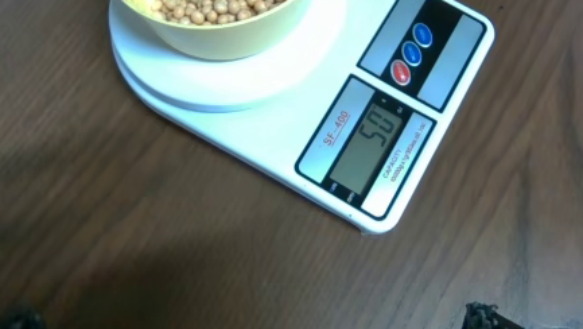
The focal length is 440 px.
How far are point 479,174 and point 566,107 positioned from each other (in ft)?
0.23

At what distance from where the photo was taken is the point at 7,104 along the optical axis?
0.28 metres

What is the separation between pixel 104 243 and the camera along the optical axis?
24.4cm

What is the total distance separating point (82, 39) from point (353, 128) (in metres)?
0.20

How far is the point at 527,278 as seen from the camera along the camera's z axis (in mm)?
236

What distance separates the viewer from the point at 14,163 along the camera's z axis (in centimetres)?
26.3

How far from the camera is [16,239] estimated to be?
24.5 cm

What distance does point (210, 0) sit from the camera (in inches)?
9.61

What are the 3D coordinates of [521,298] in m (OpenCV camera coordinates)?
(0.118, 0.069, 0.232)

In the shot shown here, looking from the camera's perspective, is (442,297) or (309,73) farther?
(309,73)

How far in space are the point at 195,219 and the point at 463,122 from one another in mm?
168

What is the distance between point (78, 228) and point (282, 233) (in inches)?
4.72

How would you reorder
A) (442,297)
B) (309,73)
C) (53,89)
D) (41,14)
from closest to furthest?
1. (442,297)
2. (309,73)
3. (53,89)
4. (41,14)

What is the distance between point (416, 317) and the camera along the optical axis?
229 millimetres

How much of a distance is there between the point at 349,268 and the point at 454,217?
0.213 feet

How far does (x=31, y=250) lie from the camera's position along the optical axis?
242 millimetres

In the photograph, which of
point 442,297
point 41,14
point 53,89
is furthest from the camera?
point 41,14

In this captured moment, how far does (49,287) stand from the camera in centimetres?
23.5

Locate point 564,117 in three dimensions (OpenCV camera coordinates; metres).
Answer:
(0.159, -0.027, 0.269)

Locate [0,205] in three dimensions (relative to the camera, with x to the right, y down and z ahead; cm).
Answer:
(-17.9, 2.5, 25.3)

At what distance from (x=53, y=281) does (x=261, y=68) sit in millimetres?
169

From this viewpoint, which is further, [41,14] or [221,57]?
[41,14]

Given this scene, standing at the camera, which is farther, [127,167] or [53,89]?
[53,89]
